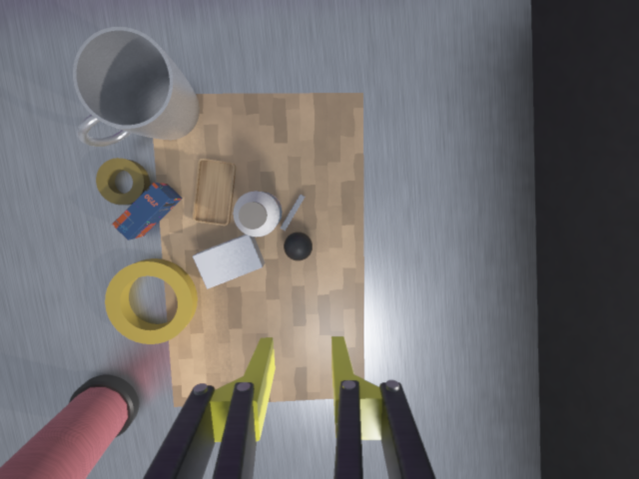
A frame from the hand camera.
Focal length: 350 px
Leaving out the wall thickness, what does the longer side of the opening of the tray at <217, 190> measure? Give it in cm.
8.2 cm

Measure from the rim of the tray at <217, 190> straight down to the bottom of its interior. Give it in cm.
0.8 cm

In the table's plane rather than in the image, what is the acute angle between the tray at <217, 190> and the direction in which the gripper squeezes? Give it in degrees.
81 degrees

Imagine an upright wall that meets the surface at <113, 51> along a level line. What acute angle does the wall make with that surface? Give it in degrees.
2 degrees

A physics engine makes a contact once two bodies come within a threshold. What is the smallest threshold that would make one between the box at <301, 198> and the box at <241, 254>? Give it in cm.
3.9 cm

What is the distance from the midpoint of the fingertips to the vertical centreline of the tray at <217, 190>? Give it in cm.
14.0 cm

